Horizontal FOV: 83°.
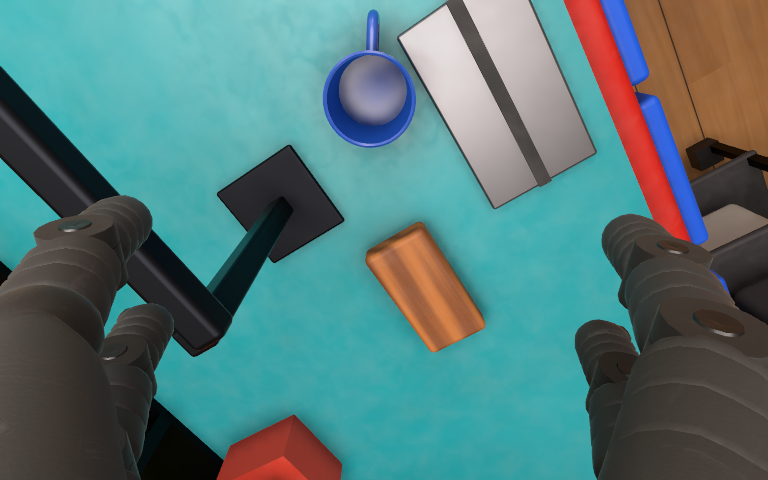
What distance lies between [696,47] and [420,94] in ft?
3.979

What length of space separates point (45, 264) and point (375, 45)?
0.379 metres

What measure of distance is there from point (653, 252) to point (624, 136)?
21.35 inches

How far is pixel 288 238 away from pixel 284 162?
0.337 ft

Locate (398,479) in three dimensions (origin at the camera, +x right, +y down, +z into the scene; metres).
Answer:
(0.026, 0.432, 0.780)

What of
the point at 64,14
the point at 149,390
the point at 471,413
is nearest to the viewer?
the point at 149,390

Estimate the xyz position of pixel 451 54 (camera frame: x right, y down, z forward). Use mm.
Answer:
(75, -205, 479)

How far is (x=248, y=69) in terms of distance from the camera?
0.496 metres

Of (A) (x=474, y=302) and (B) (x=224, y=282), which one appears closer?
(B) (x=224, y=282)

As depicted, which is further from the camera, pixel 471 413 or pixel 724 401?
pixel 471 413

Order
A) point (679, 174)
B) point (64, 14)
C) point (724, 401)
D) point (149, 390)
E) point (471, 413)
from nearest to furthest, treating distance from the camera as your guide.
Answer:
point (724, 401), point (149, 390), point (64, 14), point (679, 174), point (471, 413)

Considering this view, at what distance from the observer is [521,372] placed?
26.55 inches

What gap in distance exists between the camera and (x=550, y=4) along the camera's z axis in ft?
1.524

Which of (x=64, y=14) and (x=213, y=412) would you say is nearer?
(x=64, y=14)

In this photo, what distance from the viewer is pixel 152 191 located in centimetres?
55.9

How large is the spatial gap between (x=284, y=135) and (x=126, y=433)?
1.542ft

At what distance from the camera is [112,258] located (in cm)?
9.8

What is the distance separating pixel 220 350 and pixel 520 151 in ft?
1.703

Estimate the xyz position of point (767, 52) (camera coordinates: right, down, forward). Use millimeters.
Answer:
(1118, -546, 1262)

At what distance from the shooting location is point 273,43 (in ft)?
1.589

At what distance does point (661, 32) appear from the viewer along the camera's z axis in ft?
4.081

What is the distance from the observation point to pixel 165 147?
1.755 feet

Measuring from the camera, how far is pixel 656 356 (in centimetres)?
6.8
